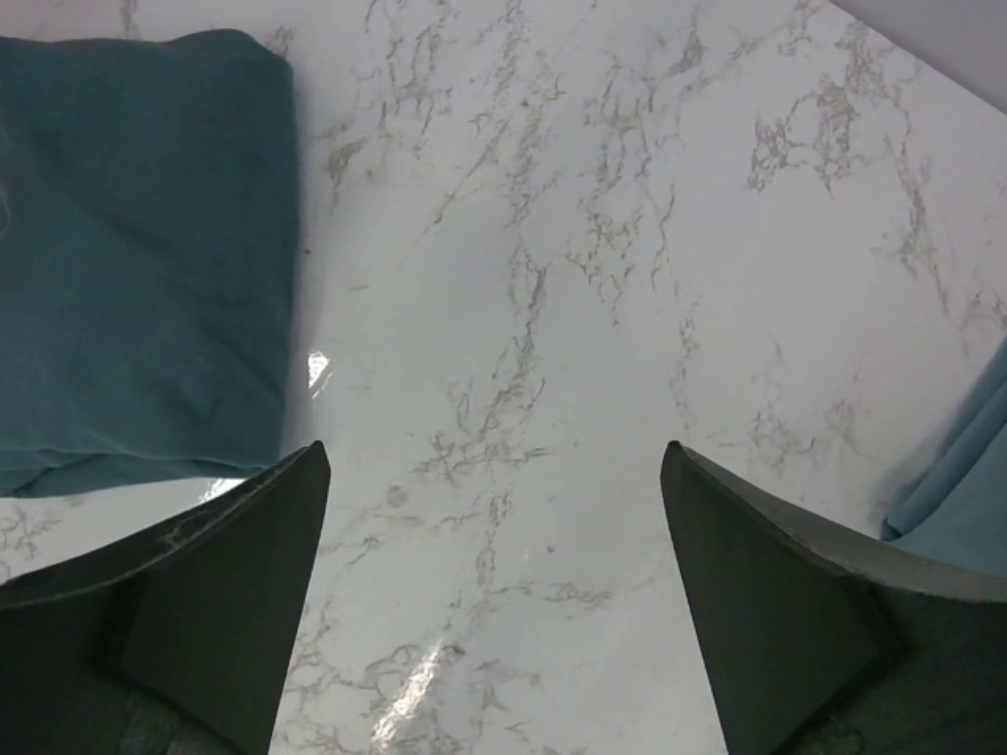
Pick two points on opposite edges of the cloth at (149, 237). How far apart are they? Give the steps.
Actual span: about 25.2 cm
Edges: (149, 43), (149, 480)
Span in the image = 480 - 43 = 437 px
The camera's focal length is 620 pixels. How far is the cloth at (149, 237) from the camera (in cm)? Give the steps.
Distance = focal length * actual span / span in the image = 620 * 25.2 / 437 = 35.8 cm
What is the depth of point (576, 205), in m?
0.386
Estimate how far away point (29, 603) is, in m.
0.061
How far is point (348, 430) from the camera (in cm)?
37.3
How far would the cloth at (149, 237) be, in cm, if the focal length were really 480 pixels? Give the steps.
Distance = focal length * actual span / span in the image = 480 * 25.2 / 437 = 27.7 cm
